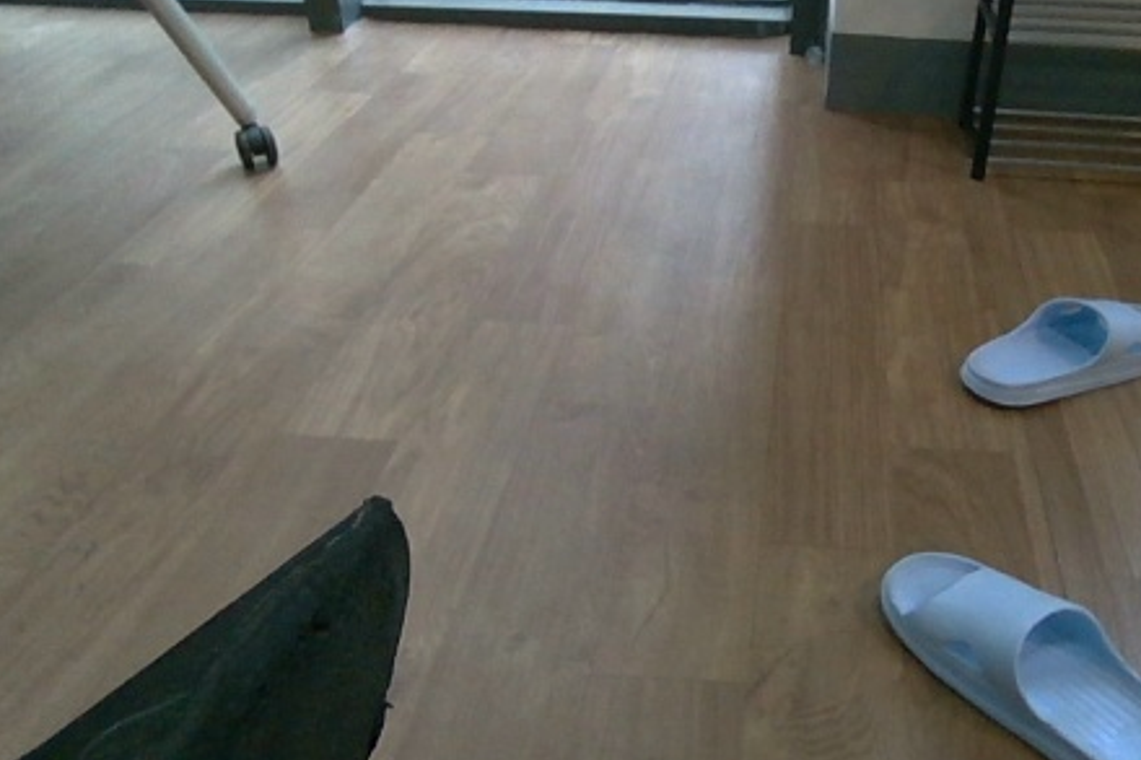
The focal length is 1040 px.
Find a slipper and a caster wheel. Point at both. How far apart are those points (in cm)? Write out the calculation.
Slipper: pixel (1028, 654), depth ≈ 66.0 cm
Caster wheel: pixel (255, 146), depth ≈ 130.2 cm
Offset in the image plane ≈ 89.9 cm
Depth offset = 130.2 - 66.0 = 64.2 cm
Distance = sqrt(offset in the image plane^2 + depth offset^2) = sqrt(89.9^2 + 64.2^2) = 110.5 cm
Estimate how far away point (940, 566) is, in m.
0.732
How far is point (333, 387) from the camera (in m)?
0.935
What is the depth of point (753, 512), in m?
0.821
